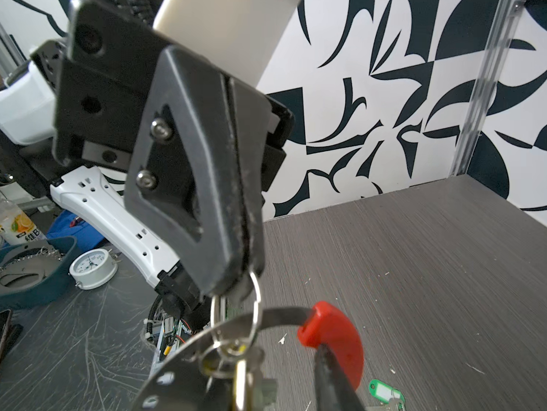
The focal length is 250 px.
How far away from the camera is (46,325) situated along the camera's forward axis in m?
0.530

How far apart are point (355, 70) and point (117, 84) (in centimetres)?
60.7

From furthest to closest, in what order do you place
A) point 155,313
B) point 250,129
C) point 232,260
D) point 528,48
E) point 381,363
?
point 528,48 → point 155,313 → point 381,363 → point 250,129 → point 232,260

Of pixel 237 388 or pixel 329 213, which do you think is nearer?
pixel 237 388

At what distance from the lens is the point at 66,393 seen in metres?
0.416

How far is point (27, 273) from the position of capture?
61.1 cm

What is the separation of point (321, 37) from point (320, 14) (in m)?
0.038

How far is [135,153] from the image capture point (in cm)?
10.5

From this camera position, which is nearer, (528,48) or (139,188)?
(139,188)

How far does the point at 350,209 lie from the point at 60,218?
35.60 inches

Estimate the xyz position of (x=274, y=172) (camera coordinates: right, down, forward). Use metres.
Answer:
(0.001, -0.018, 0.149)

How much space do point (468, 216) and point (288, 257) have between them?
447 mm

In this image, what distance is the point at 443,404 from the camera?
12.75 inches

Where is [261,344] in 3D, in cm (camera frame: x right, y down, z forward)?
(-2.0, 23.1, 43.1)

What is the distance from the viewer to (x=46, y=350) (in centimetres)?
48.3

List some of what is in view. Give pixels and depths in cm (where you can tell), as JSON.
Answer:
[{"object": "green-headed key", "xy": [385, 393], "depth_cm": 34.3}, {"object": "small silver split ring", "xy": [257, 296]}, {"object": "large thin grey metal keyring", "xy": [279, 315]}, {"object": "red plastic sleeve", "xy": [334, 331], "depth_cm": 8.7}]

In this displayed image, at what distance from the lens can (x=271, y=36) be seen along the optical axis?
0.118 m

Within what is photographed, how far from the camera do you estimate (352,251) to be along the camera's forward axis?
1.823 ft
